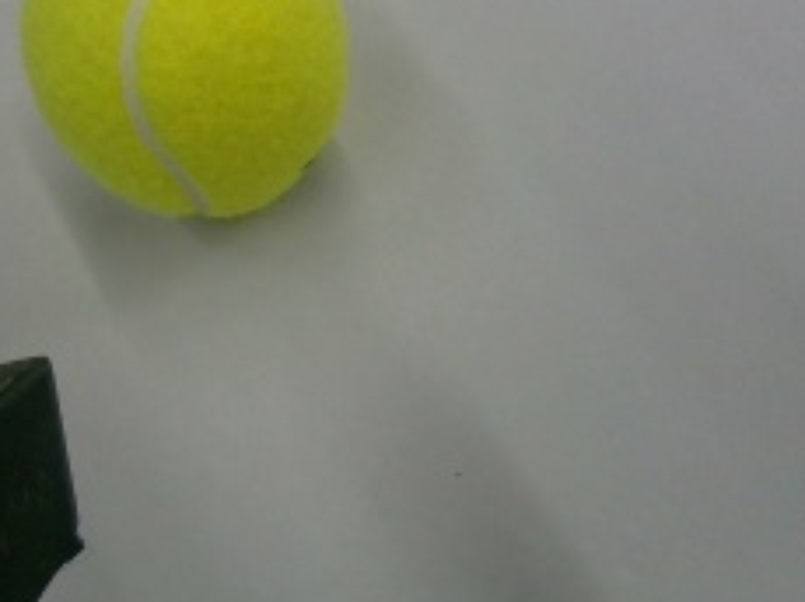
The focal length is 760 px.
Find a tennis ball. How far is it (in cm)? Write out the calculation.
Position in the image: (183, 64)
Endpoints: (36, 96), (341, 96)
Size in the image = 341 - 36 = 305 px
Physical size ≈ 5.9 cm
Depth = focal length × physical size / size in the image = 760 × 5.9 / 305 = 14.7 cm
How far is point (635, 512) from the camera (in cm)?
16.3
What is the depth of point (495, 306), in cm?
18.0
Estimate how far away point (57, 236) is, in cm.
18.7
